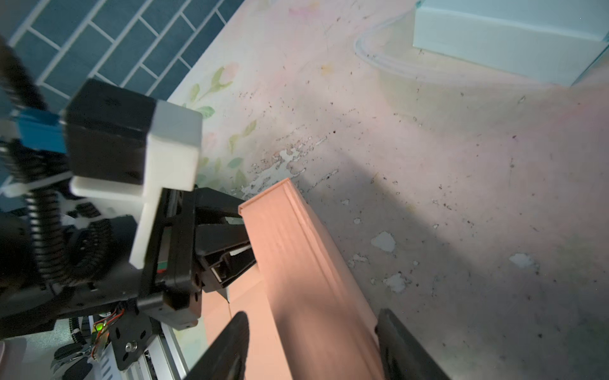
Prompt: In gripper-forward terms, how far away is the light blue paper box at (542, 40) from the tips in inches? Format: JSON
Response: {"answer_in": 5.8}

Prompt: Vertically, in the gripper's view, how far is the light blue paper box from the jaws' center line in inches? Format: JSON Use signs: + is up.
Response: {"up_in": 4.6}

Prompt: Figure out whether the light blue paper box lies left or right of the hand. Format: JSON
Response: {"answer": "right"}

